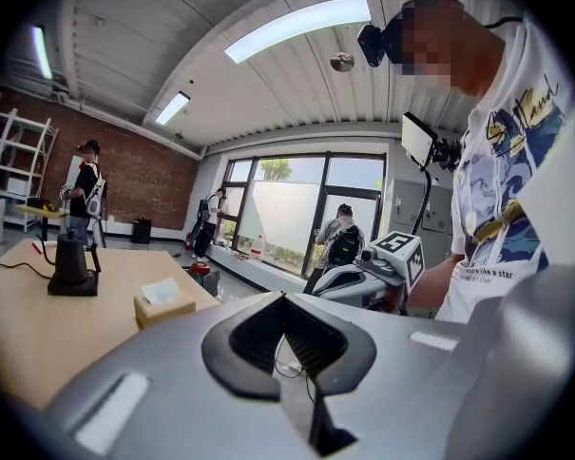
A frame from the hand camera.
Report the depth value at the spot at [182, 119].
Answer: 2.1 m
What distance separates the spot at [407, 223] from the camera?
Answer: 1.1 m
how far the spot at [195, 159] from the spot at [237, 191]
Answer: 1.9 m
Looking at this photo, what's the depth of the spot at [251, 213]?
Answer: 3.0 m
